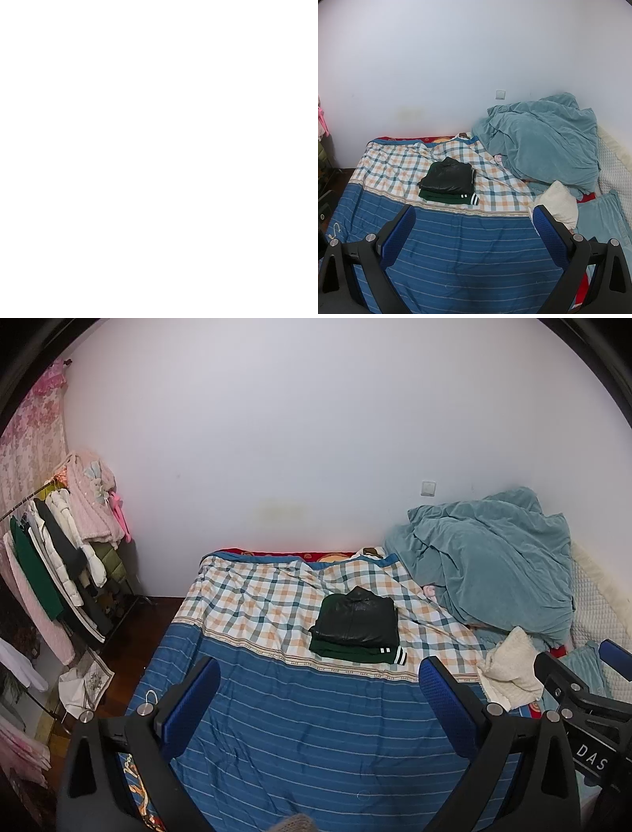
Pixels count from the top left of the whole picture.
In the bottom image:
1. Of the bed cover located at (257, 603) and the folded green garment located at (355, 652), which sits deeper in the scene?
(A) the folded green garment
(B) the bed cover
(B)
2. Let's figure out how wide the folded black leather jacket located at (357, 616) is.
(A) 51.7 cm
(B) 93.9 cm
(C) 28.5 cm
(C)
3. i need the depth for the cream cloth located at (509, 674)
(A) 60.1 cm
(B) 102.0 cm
(A)
